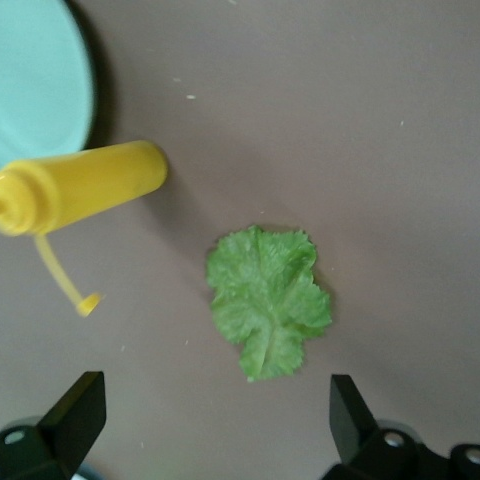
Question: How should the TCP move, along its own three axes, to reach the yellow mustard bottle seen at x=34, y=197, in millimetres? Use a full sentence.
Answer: Using the gripper's own axes, the move from the fingertips to the yellow mustard bottle seen at x=34, y=197 is 112 millimetres to the left, 78 millimetres up and 72 millimetres forward.

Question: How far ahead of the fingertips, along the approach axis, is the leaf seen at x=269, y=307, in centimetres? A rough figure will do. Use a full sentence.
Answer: The forward offset of the leaf seen at x=269, y=307 from the gripper's fingertips along the gripper's pointing direction is 19 centimetres.

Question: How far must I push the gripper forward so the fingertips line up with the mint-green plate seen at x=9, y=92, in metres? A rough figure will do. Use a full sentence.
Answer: The along-axis distance from the fingertips to the mint-green plate seen at x=9, y=92 works out to 0.24 metres.

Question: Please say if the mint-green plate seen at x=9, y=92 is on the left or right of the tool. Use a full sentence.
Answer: To line up with the mint-green plate seen at x=9, y=92, the gripper must shift left.

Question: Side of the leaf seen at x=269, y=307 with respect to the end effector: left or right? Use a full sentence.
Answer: Measured against the claw, the leaf seen at x=269, y=307 lies right.

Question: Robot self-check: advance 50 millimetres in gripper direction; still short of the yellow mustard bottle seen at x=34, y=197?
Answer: yes

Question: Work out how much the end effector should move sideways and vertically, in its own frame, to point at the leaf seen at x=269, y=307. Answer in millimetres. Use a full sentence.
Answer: The alignment correction needed for the leaf seen at x=269, y=307 in the gripper's own frame is 33 millimetres to the right and 22 millimetres down.

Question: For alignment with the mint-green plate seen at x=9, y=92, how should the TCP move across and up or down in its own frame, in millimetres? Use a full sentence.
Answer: In the tool frame, pointing the fingers straight at the mint-green plate seen at x=9, y=92 calls for a shift of 219 millimetres to the left and 180 millimetres up.

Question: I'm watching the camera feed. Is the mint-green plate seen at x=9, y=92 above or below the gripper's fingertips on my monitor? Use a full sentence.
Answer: In the camera image, the mint-green plate seen at x=9, y=92 is above the gripper's fingertips.

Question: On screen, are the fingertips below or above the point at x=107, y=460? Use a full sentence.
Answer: The fingertips appear above the point at x=107, y=460 in the image.

